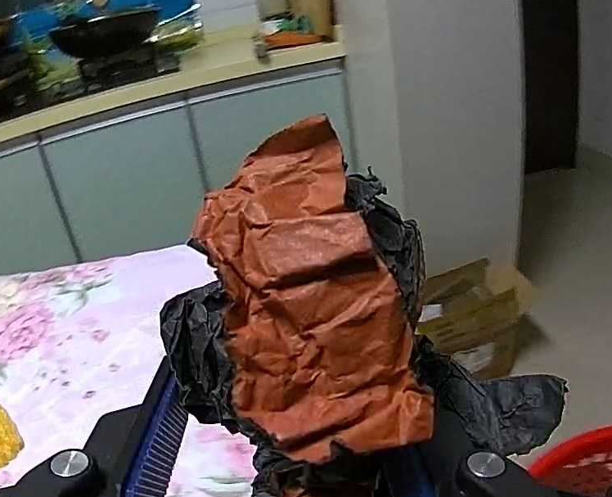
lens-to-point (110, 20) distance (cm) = 108.6
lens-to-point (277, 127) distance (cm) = 117.9
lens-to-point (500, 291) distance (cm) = 111.2
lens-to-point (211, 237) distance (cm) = 8.6
